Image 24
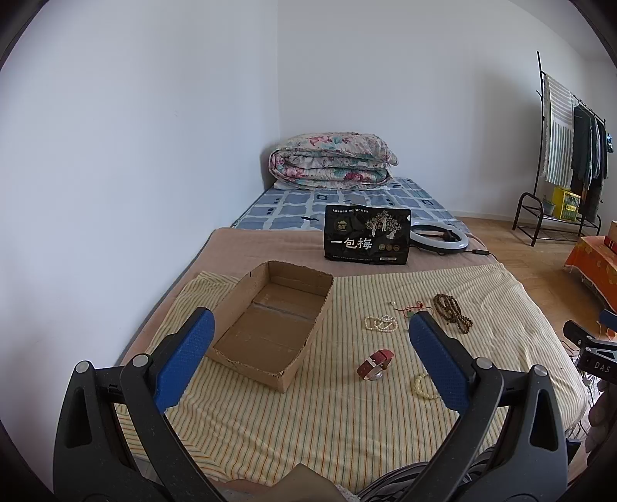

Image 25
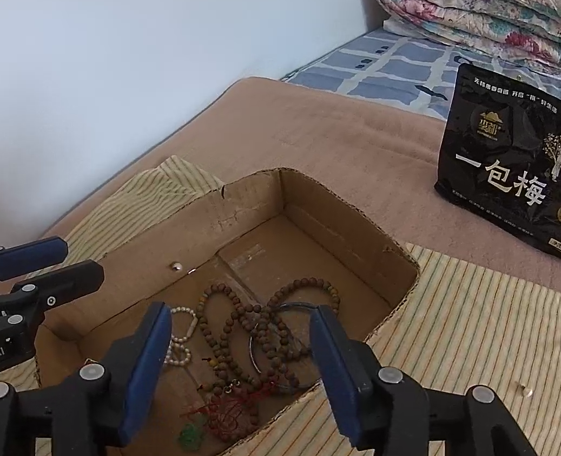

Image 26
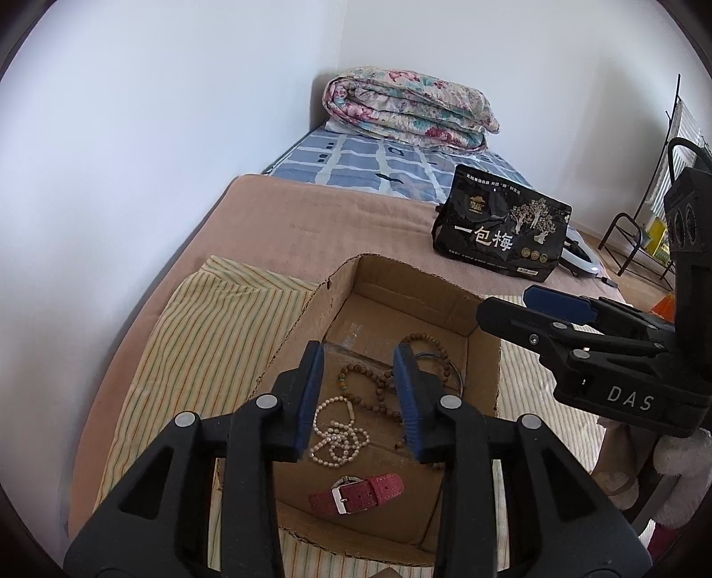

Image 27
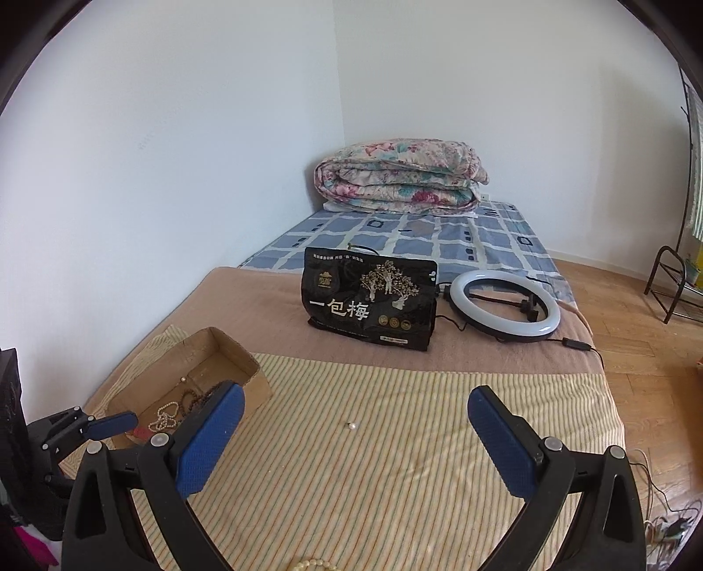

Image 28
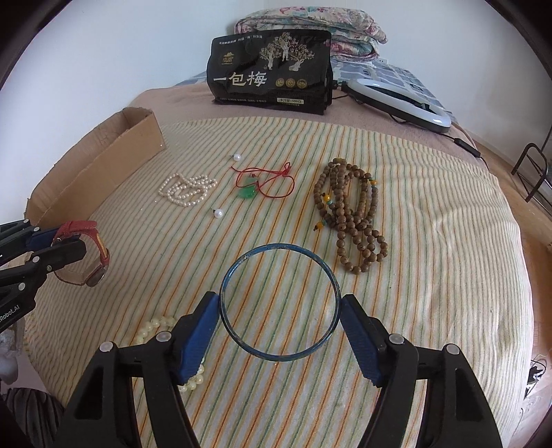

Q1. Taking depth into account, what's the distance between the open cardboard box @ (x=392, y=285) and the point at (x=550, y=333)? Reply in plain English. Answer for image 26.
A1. Straight-line distance, the open cardboard box @ (x=392, y=285) to the point at (x=550, y=333): 21.6 centimeters.

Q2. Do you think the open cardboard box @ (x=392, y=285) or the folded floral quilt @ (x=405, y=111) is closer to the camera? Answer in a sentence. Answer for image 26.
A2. Weighing the open cardboard box @ (x=392, y=285) against the folded floral quilt @ (x=405, y=111) for camera distance, the nearer is the open cardboard box.

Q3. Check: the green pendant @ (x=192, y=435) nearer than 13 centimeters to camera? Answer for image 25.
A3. Nope.

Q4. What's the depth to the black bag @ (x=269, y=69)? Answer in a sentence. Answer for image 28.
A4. The depth at the black bag @ (x=269, y=69) is 27.6 centimeters.

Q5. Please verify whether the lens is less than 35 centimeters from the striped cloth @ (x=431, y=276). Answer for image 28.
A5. Yep.

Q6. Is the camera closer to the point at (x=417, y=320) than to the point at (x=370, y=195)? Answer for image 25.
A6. Yep.

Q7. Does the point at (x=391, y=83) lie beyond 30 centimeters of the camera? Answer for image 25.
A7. Yep.

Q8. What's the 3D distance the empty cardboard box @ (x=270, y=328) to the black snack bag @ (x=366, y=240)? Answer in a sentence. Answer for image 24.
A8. A straight line from the empty cardboard box @ (x=270, y=328) to the black snack bag @ (x=366, y=240) would be 34.7 centimeters long.

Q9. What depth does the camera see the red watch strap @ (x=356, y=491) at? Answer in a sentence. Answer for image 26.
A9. Seen from the camera, the red watch strap @ (x=356, y=491) lies at a depth of 13.0 centimeters.

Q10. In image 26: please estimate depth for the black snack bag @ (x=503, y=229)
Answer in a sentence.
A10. Relative to the camera, the black snack bag @ (x=503, y=229) sits at a depth of 39.9 centimeters.

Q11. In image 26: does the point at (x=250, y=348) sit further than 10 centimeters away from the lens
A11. Yep.

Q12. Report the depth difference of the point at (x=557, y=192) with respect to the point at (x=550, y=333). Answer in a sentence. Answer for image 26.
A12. Measured from the camera, the point at (x=557, y=192) sits behind the point at (x=550, y=333) by 141.1 centimeters.

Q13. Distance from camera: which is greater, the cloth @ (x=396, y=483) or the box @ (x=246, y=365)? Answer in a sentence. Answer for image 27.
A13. Comparing the cloth @ (x=396, y=483) with the box @ (x=246, y=365), the object at greater depth is the box.

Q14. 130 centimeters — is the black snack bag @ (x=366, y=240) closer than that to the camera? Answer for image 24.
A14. Yep.

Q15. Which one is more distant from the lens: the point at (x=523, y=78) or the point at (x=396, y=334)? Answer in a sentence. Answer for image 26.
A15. Checking the point at (x=523, y=78) against the point at (x=396, y=334), the farther from the camera turns out to be the point at (x=523, y=78).

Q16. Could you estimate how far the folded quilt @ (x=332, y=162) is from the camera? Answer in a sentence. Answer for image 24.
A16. The camera is separated from the folded quilt @ (x=332, y=162) by 130.0 centimeters.

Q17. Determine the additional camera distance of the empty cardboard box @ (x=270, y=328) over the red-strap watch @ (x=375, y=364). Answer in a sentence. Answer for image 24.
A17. How much farther the empty cardboard box @ (x=270, y=328) is than the red-strap watch @ (x=375, y=364) from the camera: 12.2 centimeters.

